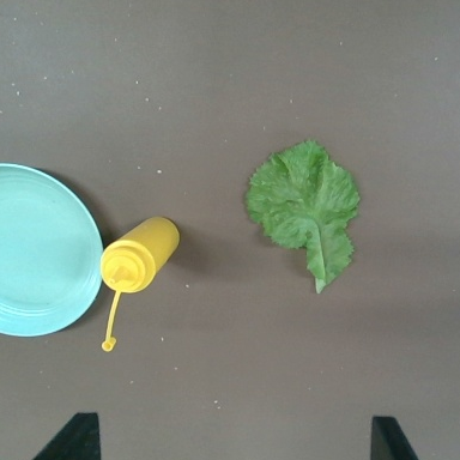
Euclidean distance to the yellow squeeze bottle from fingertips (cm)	25.1
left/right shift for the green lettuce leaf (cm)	right by 5.1
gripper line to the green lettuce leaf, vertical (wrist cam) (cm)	up by 8.6
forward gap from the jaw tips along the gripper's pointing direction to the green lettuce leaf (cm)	36.6
